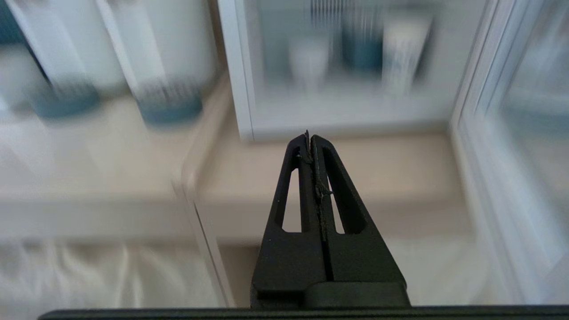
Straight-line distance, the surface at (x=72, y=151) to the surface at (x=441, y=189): 58cm.
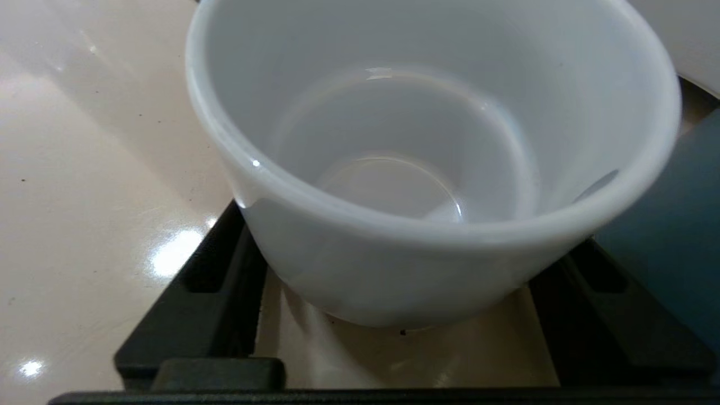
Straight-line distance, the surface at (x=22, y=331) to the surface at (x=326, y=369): 8cm.
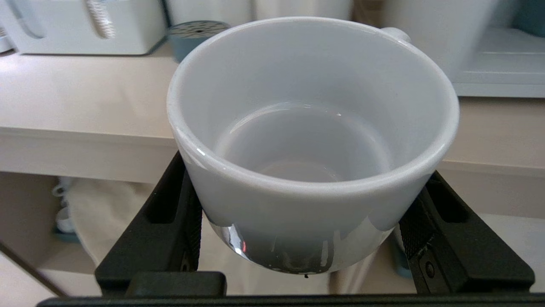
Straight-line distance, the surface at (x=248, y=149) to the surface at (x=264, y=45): 4cm.
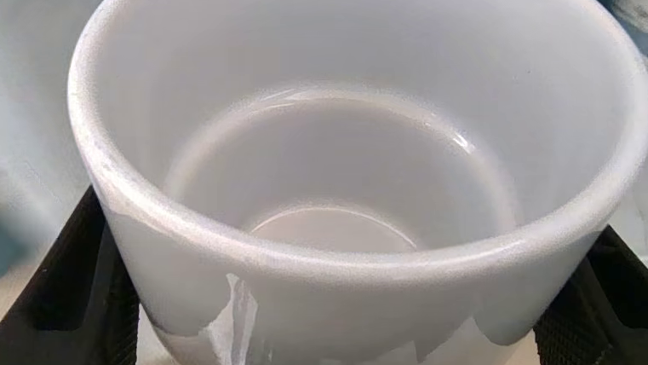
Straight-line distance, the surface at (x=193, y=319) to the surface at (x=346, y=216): 6cm.
